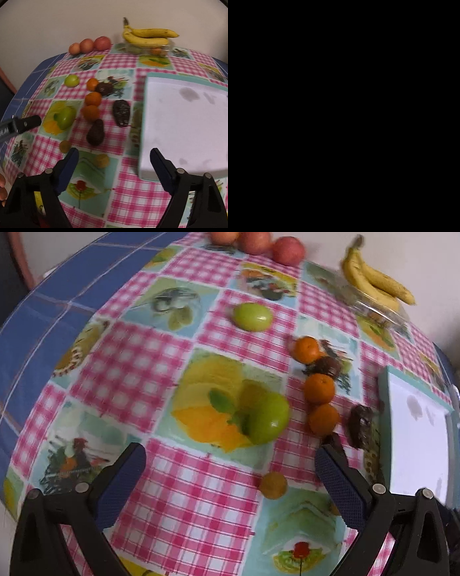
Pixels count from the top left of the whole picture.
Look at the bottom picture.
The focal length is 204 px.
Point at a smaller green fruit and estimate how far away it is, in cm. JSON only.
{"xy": [252, 317], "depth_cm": 24.0}
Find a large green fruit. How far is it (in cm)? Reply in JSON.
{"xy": [266, 418], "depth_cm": 18.0}
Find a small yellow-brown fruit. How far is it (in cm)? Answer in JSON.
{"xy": [273, 484], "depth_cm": 16.3}
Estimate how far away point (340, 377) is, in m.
0.25
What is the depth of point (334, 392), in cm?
20.7
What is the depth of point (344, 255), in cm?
37.4
